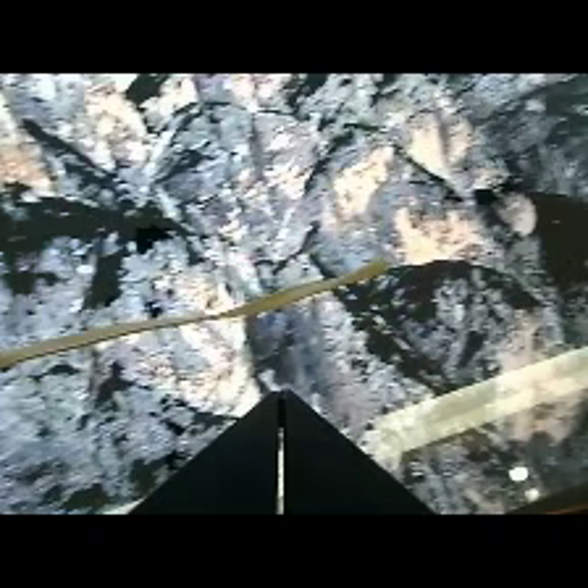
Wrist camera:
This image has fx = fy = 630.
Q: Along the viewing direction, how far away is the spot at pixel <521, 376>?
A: 17.9 inches
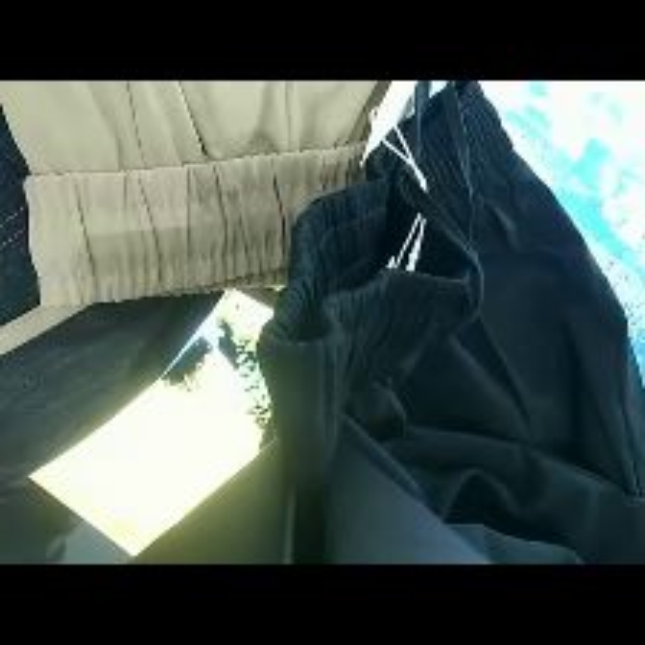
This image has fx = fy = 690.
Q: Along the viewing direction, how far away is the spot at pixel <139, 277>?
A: 11.5 inches
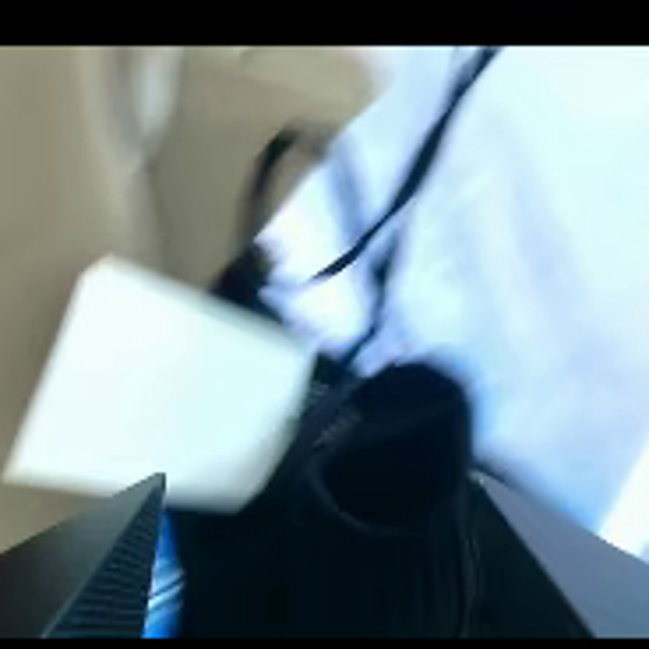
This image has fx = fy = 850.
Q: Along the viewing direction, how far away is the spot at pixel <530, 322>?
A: 16.7 inches
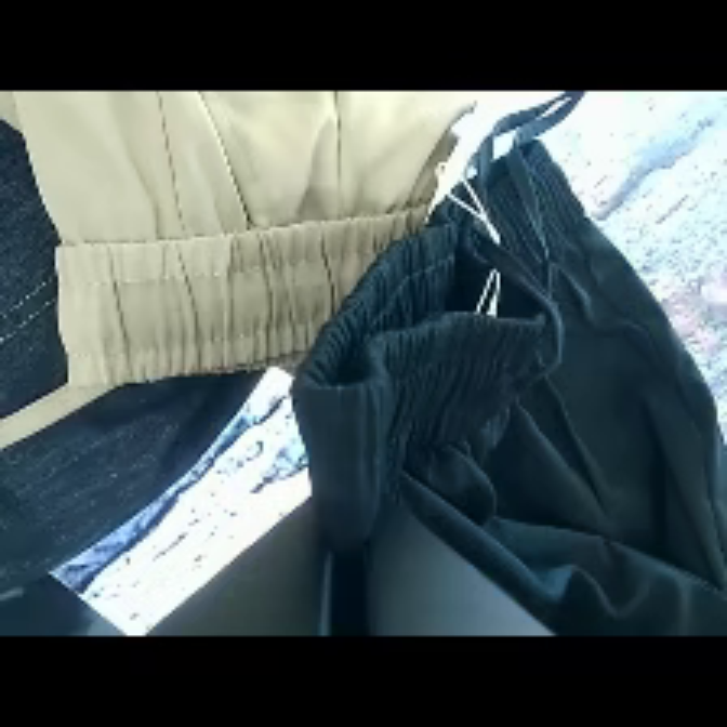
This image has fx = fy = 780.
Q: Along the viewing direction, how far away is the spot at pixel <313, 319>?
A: 12.6 inches
